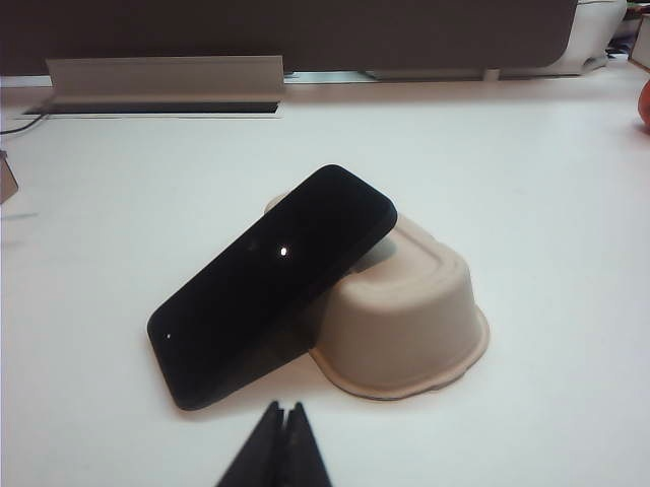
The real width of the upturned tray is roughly 3.9 inches.
